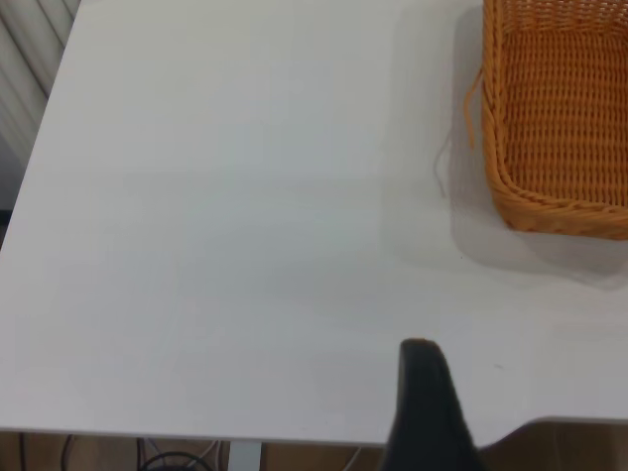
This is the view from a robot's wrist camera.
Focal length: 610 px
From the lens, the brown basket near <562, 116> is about 57 centimeters away.
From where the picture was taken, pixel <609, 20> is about 62 centimeters away.
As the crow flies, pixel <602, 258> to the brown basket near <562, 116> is 14 centimeters.
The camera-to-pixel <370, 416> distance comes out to 46 centimeters.
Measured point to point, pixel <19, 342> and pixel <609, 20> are 63 centimeters apart.
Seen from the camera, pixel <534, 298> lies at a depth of 50 centimeters.
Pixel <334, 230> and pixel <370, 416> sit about 16 centimeters from each other.
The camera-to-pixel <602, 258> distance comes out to 52 centimeters.
